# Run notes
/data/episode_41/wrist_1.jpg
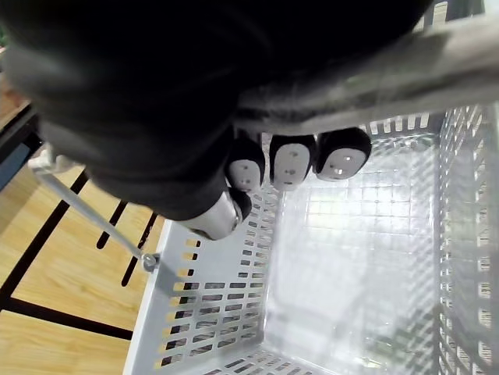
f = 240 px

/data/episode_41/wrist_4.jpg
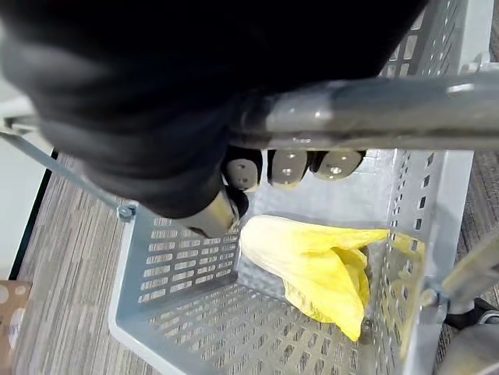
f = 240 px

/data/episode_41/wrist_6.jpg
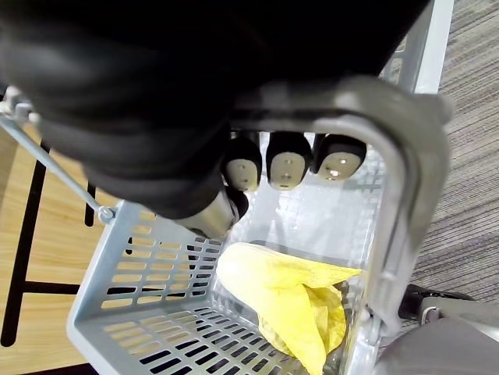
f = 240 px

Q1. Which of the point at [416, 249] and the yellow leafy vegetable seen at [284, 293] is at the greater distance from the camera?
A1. yellow leafy vegetable seen at [284, 293]

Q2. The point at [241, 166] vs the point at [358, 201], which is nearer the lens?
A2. point at [241, 166]

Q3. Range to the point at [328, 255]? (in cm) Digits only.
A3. 34.6

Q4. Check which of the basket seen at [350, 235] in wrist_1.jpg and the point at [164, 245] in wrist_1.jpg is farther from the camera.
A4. basket seen at [350, 235] in wrist_1.jpg

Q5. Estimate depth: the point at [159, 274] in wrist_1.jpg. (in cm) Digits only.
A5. 20.7

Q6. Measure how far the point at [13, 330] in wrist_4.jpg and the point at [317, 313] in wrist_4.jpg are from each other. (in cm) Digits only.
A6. 166.9

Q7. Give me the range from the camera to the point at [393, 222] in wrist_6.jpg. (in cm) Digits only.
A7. 7.7

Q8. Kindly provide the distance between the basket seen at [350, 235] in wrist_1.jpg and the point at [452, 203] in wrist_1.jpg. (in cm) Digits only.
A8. 11.6

